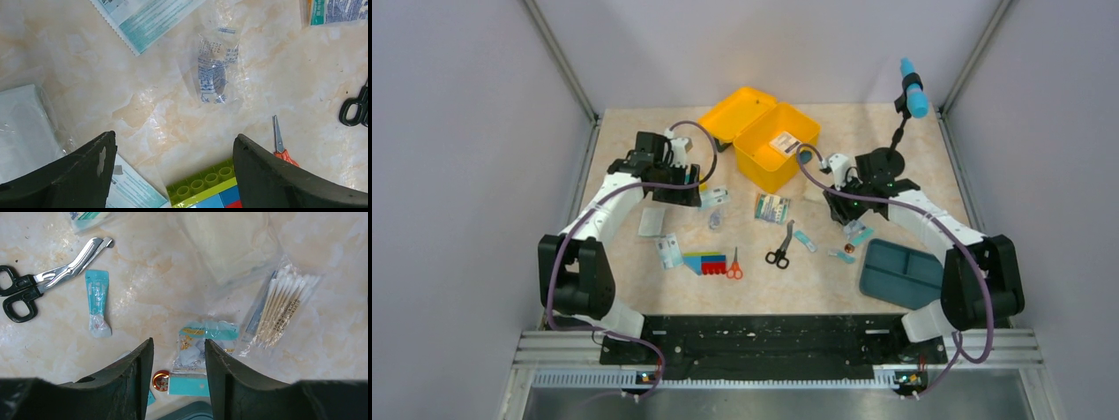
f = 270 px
Please tell me the depth of the toy block at (209, 195) as seen from the camera.
1. 26.3 cm 2. 12.2 cm 3. 5.6 cm 4. 56.8 cm
Answer:
1
how much farther is point (139, 162) compared to point (64, 166)
1. 29.3 cm 2. 6.1 cm 3. 10.3 cm 4. 17.4 cm
Answer:
4
What's the range from the camera to point (269, 90)?
1. 27.9 cm 2. 6.5 cm 3. 57.7 cm 4. 13.5 cm
Answer:
1
Depth-wise, which is further back, point (205, 50) or point (324, 136)?
1. point (324, 136) 2. point (205, 50)
Answer:
1
How far is the toy block at (209, 195) to point (10, 65)?
1. 30.4 cm 2. 14.9 cm 3. 21.3 cm
Answer:
3
is point (10, 65) further away than 9 cm from cam
1. Yes 2. No
Answer:
1
Judge whether point (257, 151) lies more than 6 cm away from the camera.
1. No 2. Yes
Answer:
2
